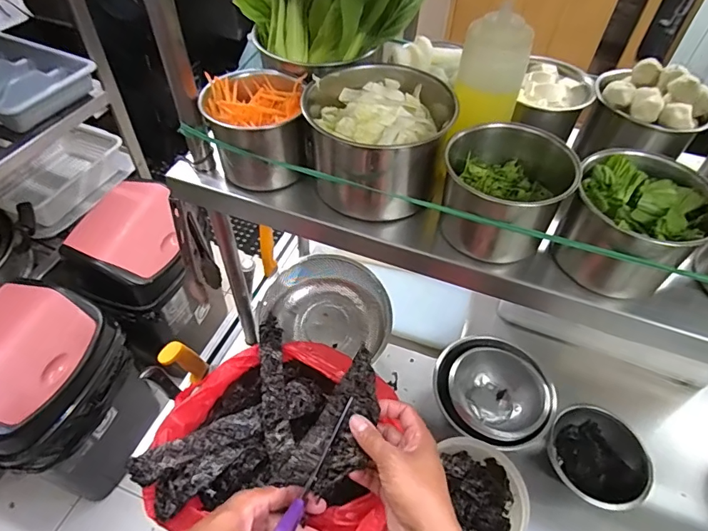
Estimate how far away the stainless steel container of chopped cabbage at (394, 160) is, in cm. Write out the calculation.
Endpoints: (379, 63), (379, 222)
Actual size ~ 17.5 cm
Size in pixels = 222 - 63 = 159 px
Focal length ~ 450 px
Depth = focal length * actual size / size in pixels = 450 * 17.5 / 159 = 49.5 cm
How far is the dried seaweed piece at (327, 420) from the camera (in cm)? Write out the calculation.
Endpoints: (369, 352), (282, 484)
Actual size ~ 16.6 cm
Size in pixels = sqrt((369 - 282)**2 + (484 - 352)**2) = 158 px
Depth = focal length * actual size / size in pixels = 450 * 16.6 / 158 = 47.3 cm
